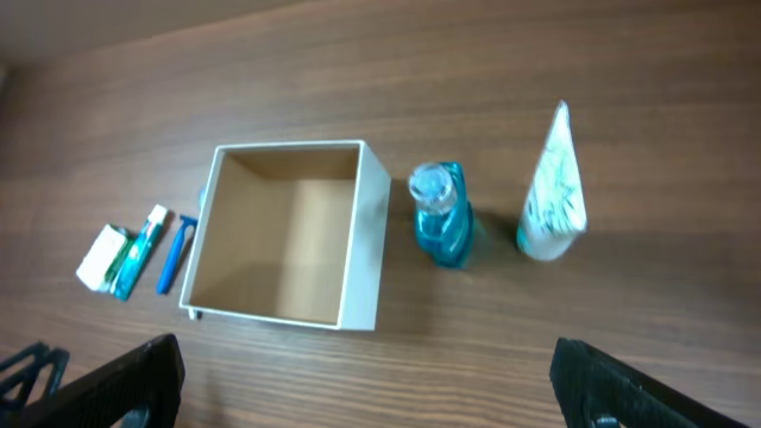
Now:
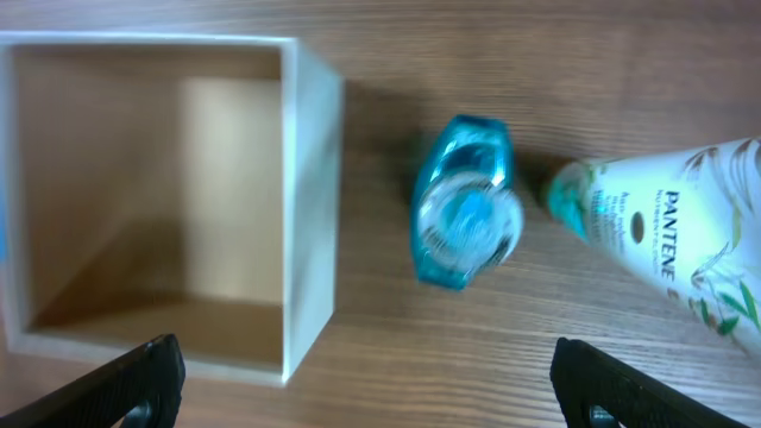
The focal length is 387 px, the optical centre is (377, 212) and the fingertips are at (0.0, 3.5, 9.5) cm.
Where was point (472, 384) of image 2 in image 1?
[479, 394]
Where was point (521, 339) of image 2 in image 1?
[514, 353]
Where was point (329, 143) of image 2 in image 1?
[381, 207]
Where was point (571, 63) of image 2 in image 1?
[526, 163]
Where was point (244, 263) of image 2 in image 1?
[317, 291]
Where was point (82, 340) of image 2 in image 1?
[217, 309]
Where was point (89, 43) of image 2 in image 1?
[261, 149]
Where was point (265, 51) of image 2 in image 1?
[350, 148]
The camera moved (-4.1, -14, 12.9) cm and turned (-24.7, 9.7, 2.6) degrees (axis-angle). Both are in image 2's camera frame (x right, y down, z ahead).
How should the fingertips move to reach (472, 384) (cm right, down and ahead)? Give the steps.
Same point in image 1: (479, 394)
Lens distortion: small
Without the rotation = (479, 394) rotated by (24.7, -9.7, -2.6) degrees = (408, 210)
Shift in y = 210 - 384 = -174 px
Pixels from centre = 210 - 212 = -2 px
Depth = (focal length · move down - pixels from centre · move ahead) / shift = (387 · (-14) - (-2) · 12.9) / (-174) = (-5418 - (-25.8)) / (-174) = -5392.2 / (-174) = 31.0 cm
Right of the camera ≈ 7.7 cm
Down from the camera ≈ 13.9 cm
Offset = (right, down, depth) - fingertips = (7.7, 13.9, 31.0) - (0.0, 3.5, 9.5) = (7.7, 10.4, 21.5) cm
Between the fingers? no
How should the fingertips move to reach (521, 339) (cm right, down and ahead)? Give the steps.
Same point in image 1: (514, 353)
Lens distortion: small
Without the rotation = (514, 353) rotated by (24.7, -9.7, -2.6) degrees = (440, 174)
Shift in y = 174 - 339 = -165 px
Pixels from centre = 174 - 212 = -38 px
Depth = (focal length · move down - pixels from centre · move ahead) / shift = (387 · (-14) - (-38) · 12.9) / (-165) = (-5418 - (-490.2)) / (-165) = -4927.8 / (-165) = 29.9 cm
Right of the camera = (x - centre x) · depth / focal length = (521 - 377) · 29.9 / 387 = 11.1 cm
Down from the camera = (y - centre y) · depth / focal length = (339 - 212) · 29.9 / 387 = 9.8 cm
Offset = (right, down, depth) - fingertips = (11.1, 9.8, 29.9) - (0.0, 3.5, 9.5) = (11.1, 6.3, 20.4) cm
Between the fingers? no
